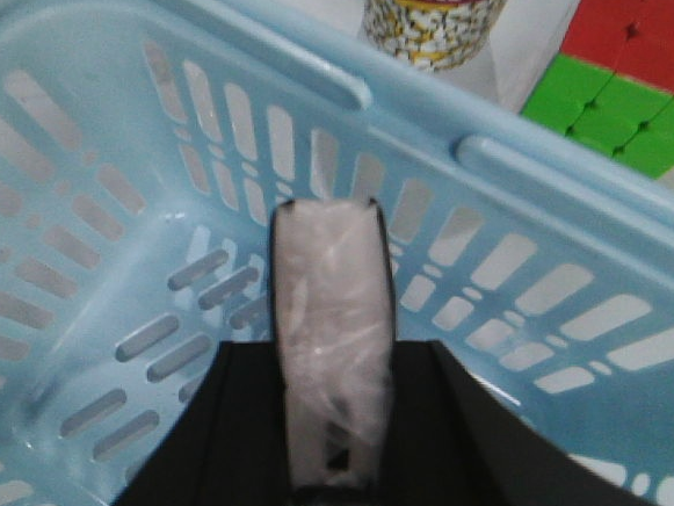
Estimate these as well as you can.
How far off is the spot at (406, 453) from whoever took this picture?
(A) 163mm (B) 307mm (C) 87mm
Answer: C
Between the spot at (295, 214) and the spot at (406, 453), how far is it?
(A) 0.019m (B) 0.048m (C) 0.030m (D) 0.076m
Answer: B
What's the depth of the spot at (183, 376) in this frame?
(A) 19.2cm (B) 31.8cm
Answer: B
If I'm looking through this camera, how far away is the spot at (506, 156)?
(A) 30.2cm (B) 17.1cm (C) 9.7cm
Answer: B
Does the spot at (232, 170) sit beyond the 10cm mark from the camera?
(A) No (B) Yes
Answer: B
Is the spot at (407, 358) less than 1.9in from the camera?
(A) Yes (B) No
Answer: B
